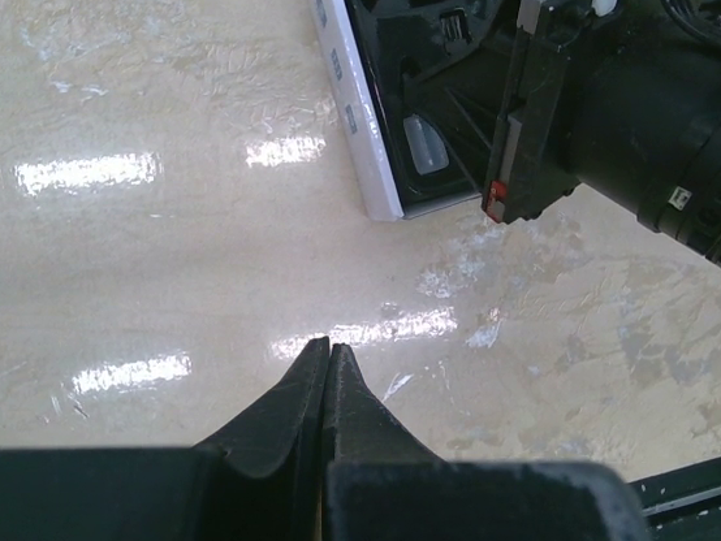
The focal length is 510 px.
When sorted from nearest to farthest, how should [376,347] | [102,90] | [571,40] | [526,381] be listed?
[571,40]
[102,90]
[376,347]
[526,381]

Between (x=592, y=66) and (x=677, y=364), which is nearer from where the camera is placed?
(x=592, y=66)

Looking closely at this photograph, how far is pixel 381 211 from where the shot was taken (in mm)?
277

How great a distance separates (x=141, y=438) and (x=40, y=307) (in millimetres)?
97

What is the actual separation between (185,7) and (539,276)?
0.280m

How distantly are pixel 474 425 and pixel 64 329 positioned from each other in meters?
0.270

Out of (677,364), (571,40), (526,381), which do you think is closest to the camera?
(571,40)

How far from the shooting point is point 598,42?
0.145 meters

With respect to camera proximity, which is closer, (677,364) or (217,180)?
(217,180)

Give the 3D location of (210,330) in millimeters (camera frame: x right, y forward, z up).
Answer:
(-91, 307, -37)

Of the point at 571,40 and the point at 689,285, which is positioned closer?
the point at 571,40

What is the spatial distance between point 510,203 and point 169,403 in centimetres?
23.3

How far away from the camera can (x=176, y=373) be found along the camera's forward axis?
12.04 inches

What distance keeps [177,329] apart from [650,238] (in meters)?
0.334

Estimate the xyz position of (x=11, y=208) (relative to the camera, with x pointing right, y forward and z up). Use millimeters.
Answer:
(-192, 275, 34)

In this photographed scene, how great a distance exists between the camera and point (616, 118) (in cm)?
15.2

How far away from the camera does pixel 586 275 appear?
362mm

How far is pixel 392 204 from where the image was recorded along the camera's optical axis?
260mm

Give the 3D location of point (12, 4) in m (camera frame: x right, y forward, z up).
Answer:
(-0.184, 0.264, 0.141)

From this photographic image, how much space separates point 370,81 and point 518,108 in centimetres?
10.0

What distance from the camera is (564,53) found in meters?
0.141

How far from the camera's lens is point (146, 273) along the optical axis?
0.969ft

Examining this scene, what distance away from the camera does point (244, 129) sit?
0.298 metres
